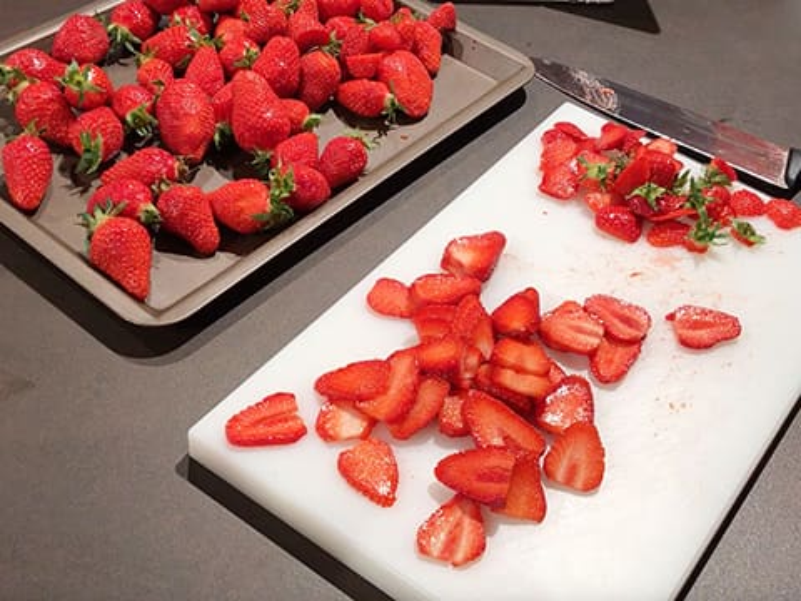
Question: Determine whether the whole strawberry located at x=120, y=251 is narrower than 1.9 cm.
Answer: nope

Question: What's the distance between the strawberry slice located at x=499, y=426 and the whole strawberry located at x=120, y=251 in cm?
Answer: 20.2

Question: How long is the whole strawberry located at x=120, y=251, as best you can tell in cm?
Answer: 4.8

